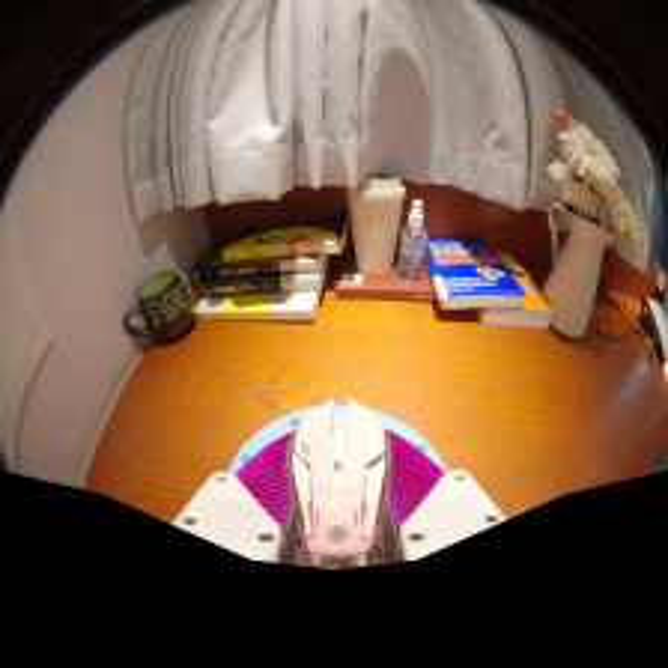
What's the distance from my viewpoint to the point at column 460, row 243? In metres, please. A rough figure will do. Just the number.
0.45
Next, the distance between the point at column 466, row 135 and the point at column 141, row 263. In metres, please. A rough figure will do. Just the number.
0.60
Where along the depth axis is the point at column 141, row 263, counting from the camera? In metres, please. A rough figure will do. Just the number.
0.34
